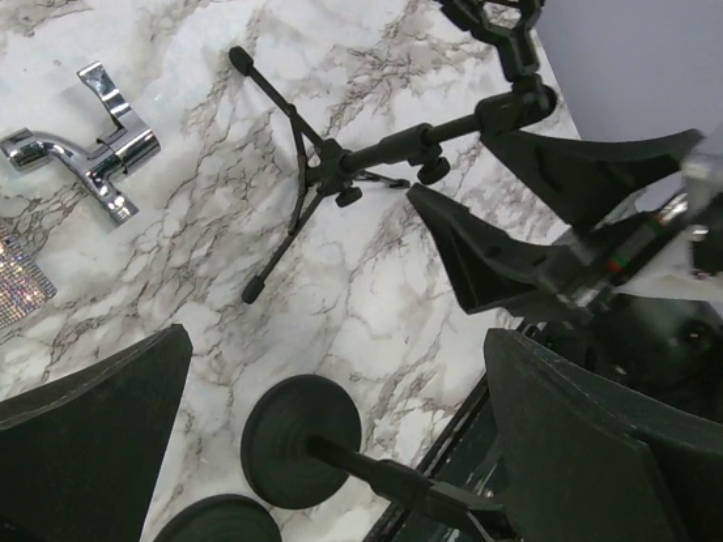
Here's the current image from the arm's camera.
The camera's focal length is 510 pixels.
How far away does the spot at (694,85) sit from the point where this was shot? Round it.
62 cm

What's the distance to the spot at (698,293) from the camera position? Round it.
20 cm

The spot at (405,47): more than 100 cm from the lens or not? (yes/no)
no

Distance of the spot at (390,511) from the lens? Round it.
49 cm

